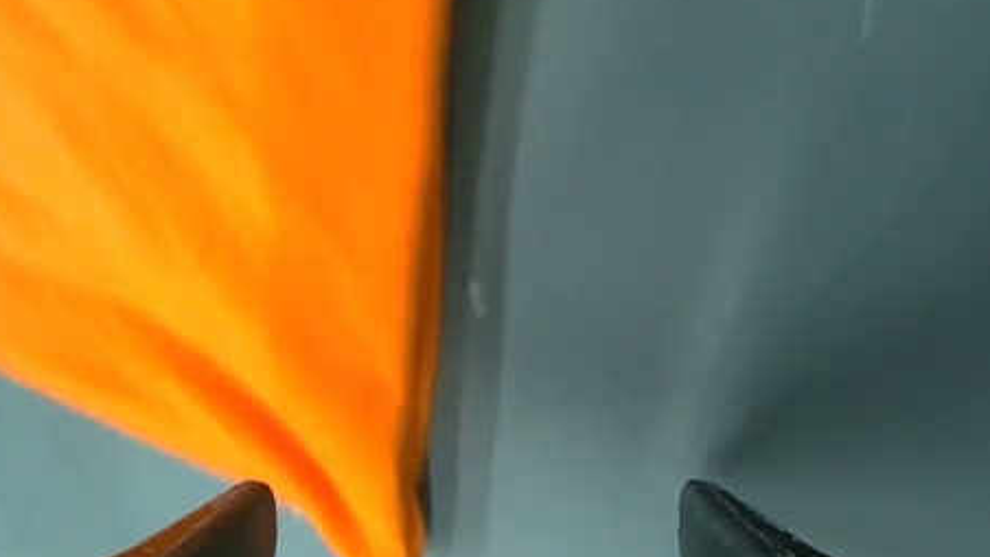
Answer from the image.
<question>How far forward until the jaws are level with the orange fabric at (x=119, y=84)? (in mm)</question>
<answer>64 mm.</answer>
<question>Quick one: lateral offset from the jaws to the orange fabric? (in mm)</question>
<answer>Left: 67 mm.</answer>
